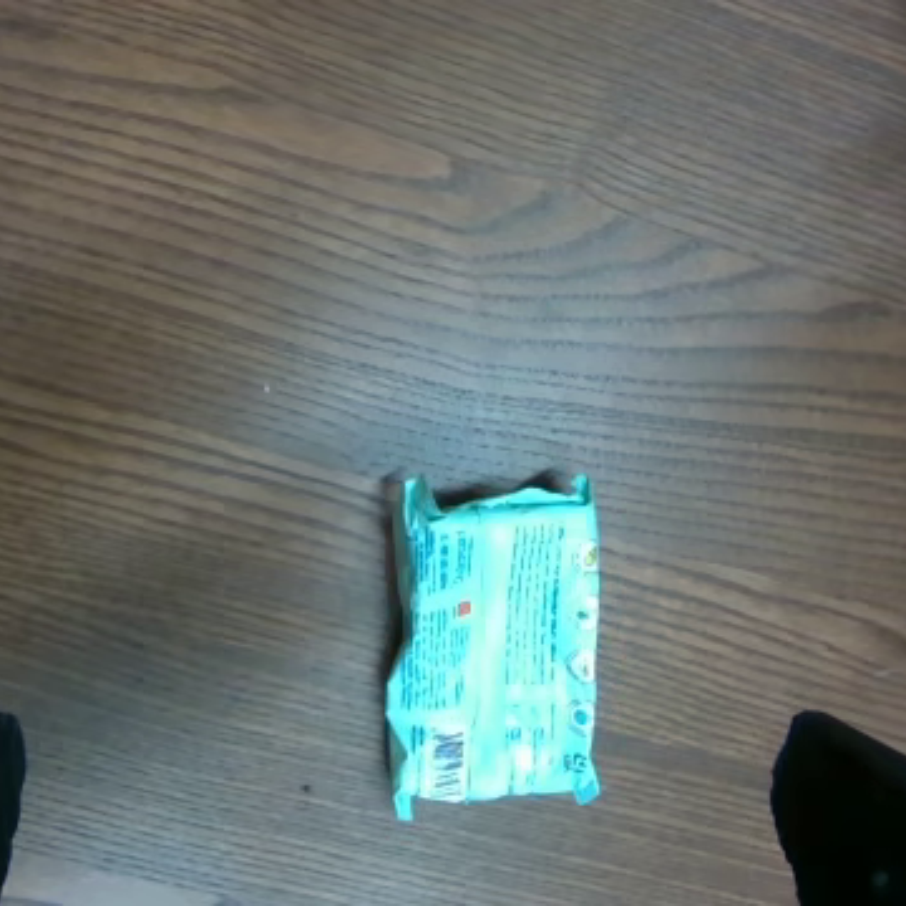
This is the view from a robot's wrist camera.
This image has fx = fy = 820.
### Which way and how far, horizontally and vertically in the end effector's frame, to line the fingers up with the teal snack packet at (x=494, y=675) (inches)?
Right by 1.5 in, then down by 4.8 in.

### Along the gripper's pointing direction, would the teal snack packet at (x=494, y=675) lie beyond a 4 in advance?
Yes.

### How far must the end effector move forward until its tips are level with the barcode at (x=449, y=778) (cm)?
14.1 cm.

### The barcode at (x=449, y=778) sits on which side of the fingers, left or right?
Right.

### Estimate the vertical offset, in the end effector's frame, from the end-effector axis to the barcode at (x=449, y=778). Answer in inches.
Down by 6.3 in.

